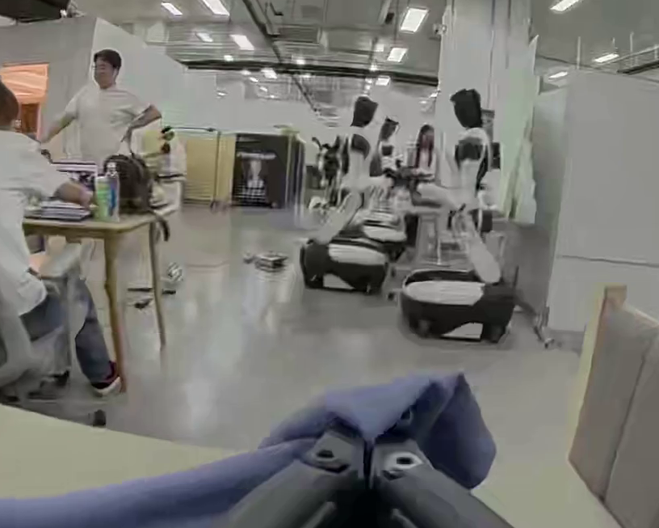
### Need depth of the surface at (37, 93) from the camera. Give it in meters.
Close to 5.879 meters.

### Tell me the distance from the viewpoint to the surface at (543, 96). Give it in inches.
Looks like 120.0 inches.

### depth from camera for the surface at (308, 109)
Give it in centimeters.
About 720.4 centimeters.

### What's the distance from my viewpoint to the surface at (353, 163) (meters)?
Maybe 3.413 meters.

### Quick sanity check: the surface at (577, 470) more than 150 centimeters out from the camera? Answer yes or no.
no

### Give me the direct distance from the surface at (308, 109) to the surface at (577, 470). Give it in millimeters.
My estimate is 7116 millimeters.

